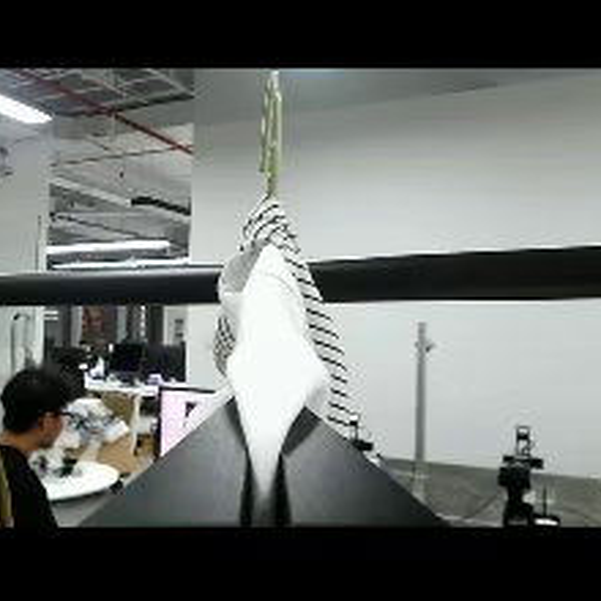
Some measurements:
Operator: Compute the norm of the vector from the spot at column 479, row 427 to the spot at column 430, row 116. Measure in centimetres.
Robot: Close to 205.8 cm.
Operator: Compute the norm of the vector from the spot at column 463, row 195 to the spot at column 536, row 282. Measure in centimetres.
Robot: Close to 383.3 cm.
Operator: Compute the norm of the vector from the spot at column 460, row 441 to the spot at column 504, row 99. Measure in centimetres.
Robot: Close to 218.5 cm.
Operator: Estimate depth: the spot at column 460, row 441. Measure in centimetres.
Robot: Estimated at 418.5 cm.
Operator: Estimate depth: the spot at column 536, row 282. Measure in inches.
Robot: It's about 14.8 in away.
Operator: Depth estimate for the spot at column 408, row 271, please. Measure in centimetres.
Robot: That's 41.0 cm.
